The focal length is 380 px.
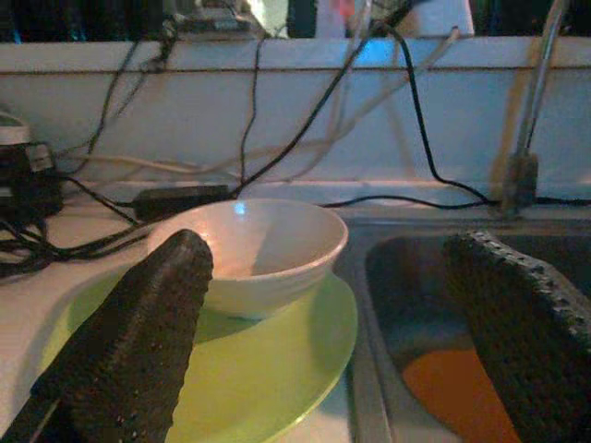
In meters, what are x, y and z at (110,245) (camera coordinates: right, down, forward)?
(-0.224, 0.022, 0.452)

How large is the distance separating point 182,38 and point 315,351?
417 mm

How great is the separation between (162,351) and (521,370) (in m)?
0.07

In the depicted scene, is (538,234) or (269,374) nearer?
(269,374)

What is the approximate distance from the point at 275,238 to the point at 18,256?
0.29 meters

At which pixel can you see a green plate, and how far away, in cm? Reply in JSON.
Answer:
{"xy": [277, 369], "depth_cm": 25.7}

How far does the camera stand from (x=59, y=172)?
56.5cm

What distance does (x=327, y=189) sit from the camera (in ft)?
1.84

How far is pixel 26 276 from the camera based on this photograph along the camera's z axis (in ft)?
1.28

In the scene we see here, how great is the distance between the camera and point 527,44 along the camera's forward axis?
1.540 feet

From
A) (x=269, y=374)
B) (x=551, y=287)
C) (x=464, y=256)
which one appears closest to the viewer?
(x=551, y=287)

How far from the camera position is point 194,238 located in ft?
0.31

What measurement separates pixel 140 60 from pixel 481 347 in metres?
0.55

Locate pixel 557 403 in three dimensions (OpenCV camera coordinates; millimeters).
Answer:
(43, 29, 62)

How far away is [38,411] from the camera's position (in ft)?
0.17

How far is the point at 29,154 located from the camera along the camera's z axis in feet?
1.66

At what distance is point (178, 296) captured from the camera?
0.264 feet

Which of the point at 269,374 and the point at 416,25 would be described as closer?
the point at 269,374

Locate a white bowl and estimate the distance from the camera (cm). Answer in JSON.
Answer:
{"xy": [249, 248], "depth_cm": 37.1}
